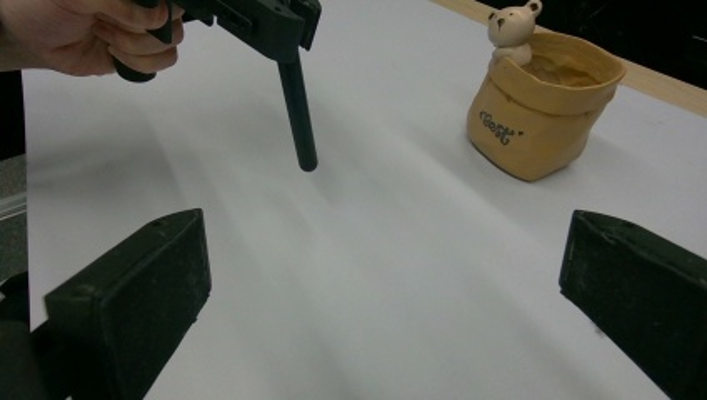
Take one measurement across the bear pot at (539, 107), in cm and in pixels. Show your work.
True span ≈ 9.8 cm
Edge pixels: (492, 161), (563, 34)
Span in the image = sqrt((563 - 492)^2 + (161 - 34)^2) = 145 px
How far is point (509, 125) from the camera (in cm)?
24.2
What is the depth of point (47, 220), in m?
0.247
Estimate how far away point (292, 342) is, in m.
0.187
